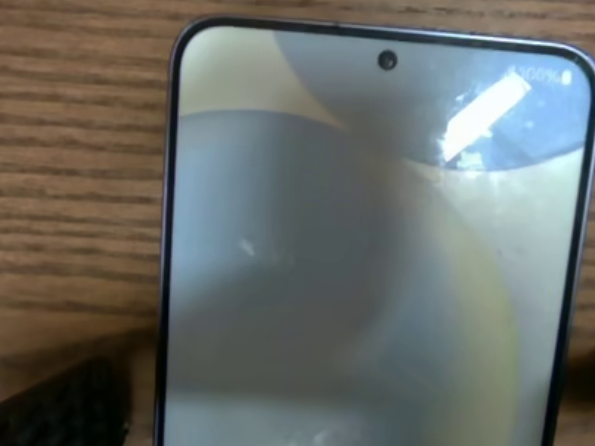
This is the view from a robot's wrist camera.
> Looking at this photo, what's the depth of the surface at (3, 306)? Round it. Say it as you would aloud.
ten centimetres
> I want to know how far the surface at (65, 353) is from the surface at (446, 275). Round it. Say it as you would aloud.
eight centimetres
> Give me the depth of the surface at (47, 11). Round it. Say it as you would aloud.
ten centimetres
> Compute the depth of the surface at (335, 155) in camera coordinates. Round it. Say it as you would aloud.
nine centimetres
